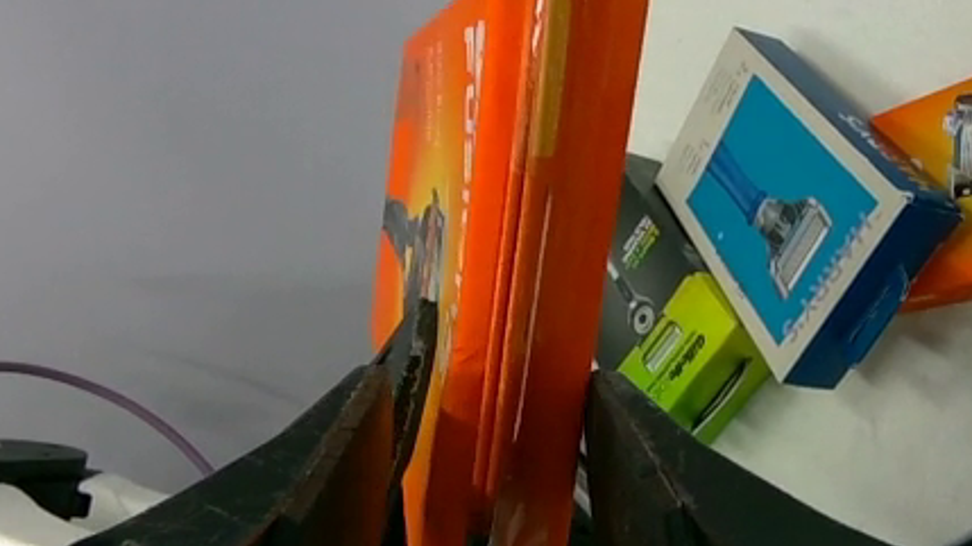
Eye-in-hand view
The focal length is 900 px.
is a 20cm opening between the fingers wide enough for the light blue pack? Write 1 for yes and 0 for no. 1
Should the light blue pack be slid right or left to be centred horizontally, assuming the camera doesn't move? Left
